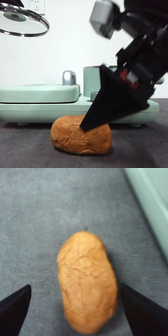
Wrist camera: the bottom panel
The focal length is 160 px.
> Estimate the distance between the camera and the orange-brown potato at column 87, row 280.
Roughly 5.0in
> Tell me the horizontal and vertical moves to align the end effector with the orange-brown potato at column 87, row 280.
0.3in right, 0.2in up
